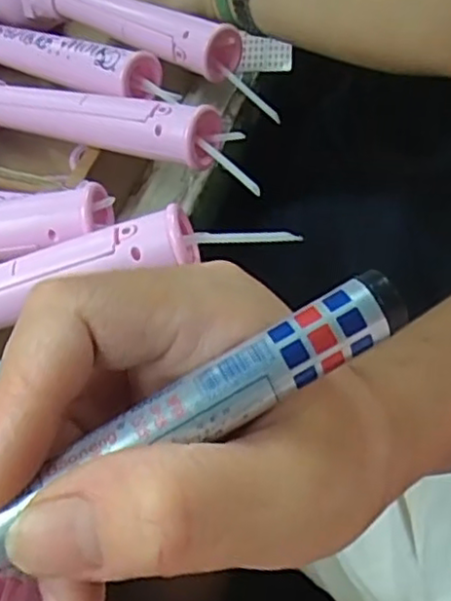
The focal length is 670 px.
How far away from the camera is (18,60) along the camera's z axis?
0.463 meters

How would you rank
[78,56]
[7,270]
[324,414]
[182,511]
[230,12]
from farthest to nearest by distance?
1. [230,12]
2. [78,56]
3. [7,270]
4. [324,414]
5. [182,511]

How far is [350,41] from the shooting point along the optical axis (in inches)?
16.29

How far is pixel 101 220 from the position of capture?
36.2 cm

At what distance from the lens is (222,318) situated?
14.9 cm

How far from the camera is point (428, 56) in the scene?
1.289ft

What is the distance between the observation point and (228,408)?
0.140 metres

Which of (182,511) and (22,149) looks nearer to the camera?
(182,511)

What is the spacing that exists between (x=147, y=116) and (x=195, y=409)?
27.2cm

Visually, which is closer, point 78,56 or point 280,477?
point 280,477

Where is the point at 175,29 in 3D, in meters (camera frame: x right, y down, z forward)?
(-0.033, -0.179, 0.427)

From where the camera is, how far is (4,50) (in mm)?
468

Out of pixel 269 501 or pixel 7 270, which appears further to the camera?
pixel 7 270

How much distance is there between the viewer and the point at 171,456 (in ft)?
0.432

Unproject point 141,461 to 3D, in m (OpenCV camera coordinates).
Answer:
(-0.016, 0.030, 0.130)

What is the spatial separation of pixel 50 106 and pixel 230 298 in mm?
305

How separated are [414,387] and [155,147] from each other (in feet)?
0.726

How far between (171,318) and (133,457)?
0.097 feet

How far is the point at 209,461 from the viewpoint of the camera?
133 mm

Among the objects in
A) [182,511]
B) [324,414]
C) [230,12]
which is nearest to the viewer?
[182,511]

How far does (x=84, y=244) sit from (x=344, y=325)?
207 millimetres

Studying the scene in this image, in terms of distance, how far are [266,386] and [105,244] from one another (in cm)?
19.4

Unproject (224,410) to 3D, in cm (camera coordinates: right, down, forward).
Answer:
(0.0, 2.2, 14.0)
